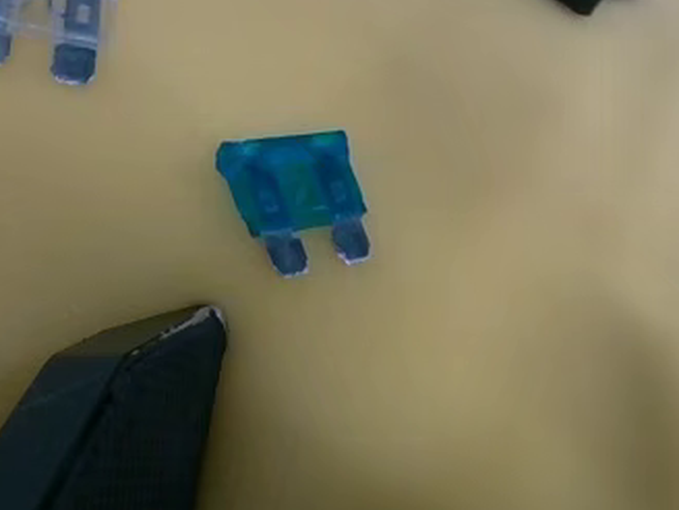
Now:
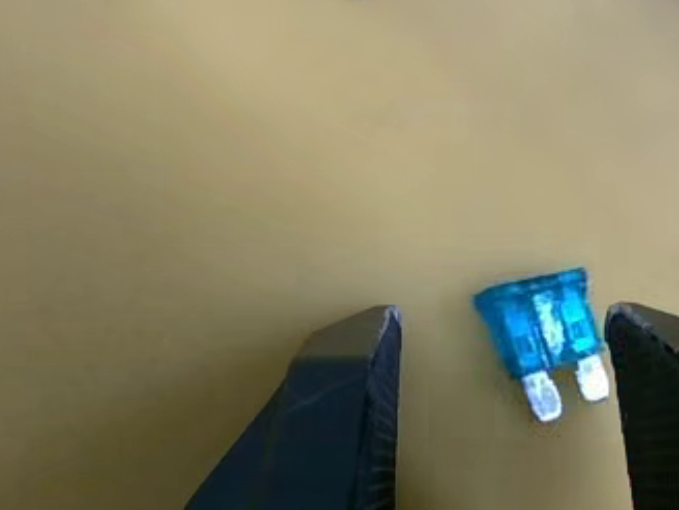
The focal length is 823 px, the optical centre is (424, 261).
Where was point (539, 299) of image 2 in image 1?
moved
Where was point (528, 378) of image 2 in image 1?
moved
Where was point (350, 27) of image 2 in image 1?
[65, 127]
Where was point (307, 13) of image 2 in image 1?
[3, 117]
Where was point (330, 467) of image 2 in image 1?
on the gripper
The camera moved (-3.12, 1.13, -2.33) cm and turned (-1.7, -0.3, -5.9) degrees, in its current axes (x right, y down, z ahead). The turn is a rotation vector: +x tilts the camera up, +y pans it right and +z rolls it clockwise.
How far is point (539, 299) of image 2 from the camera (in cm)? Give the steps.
In image 1: it moved, so can't triangulate
Estimated depth ≈ 11.4 cm
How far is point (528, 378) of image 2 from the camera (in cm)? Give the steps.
In image 1: it moved, so can't triangulate
Estimated depth ≈ 10.9 cm
